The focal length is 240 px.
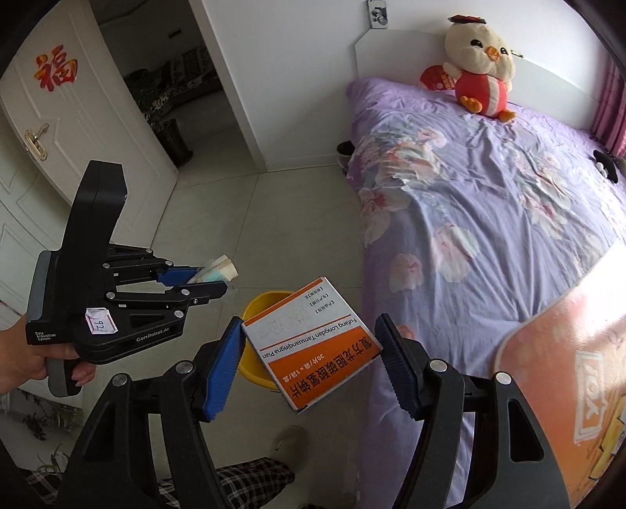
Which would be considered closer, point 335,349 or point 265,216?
point 335,349

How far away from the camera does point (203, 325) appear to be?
96.9 centimetres

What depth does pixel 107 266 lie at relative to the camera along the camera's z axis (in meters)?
0.139

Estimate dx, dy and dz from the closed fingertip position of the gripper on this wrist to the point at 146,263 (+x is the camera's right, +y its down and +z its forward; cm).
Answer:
(-14.6, -3.2, 4.5)

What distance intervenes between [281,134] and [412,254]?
1102mm

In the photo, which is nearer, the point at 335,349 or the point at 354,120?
the point at 335,349

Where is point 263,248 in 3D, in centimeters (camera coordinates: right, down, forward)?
(-23.7, -4.6, 113.3)

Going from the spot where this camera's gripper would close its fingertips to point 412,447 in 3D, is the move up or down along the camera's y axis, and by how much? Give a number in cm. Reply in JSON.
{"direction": "down", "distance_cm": 25.4}

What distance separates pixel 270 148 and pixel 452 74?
1058 millimetres

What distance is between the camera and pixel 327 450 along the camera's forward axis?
0.631 metres

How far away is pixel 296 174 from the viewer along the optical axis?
1.384 m

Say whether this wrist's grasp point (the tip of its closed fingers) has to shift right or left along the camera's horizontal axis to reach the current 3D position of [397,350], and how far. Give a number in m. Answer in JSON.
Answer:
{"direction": "right", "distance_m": 0.032}

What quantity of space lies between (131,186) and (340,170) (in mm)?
1324

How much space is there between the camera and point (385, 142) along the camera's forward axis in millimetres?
596

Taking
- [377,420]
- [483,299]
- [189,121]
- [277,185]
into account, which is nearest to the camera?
[377,420]

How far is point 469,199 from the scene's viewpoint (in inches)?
18.41

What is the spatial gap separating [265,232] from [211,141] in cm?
139.2

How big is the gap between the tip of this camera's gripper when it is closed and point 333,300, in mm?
23

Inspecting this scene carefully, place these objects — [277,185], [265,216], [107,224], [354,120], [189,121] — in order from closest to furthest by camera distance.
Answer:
[107,224] < [354,120] < [265,216] < [277,185] < [189,121]

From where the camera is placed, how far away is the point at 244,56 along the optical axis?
31.51 inches

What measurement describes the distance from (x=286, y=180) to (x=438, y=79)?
1.025 meters

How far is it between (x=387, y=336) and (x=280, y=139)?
53.58 inches

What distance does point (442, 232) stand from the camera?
1.421 ft

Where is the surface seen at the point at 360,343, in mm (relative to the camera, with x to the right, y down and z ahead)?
(22, 38, 101)

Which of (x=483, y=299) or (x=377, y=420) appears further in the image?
(x=483, y=299)

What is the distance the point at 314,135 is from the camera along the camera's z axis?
1.207m

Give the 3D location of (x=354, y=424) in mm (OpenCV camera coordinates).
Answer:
(142, 568, 671)
